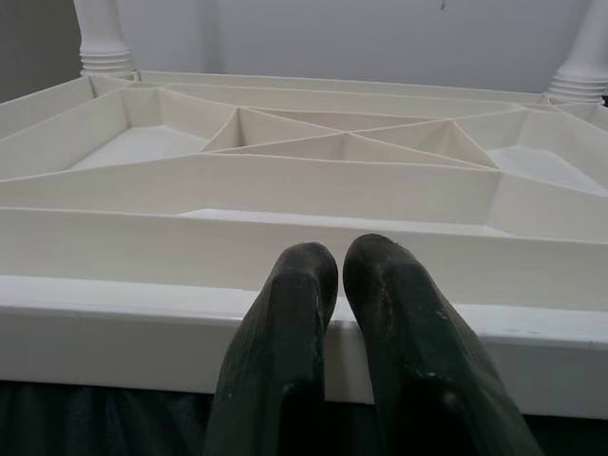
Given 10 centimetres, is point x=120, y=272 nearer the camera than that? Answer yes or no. No.
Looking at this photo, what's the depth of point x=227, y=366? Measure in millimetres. Somewhere near 64 millimetres.
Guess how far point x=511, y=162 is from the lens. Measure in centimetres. About 33.0 centimetres from the camera.
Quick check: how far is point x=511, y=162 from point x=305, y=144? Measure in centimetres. approx 19.1 centimetres
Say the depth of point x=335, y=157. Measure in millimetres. The depth is 268 millimetres.
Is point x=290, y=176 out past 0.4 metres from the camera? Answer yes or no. No.
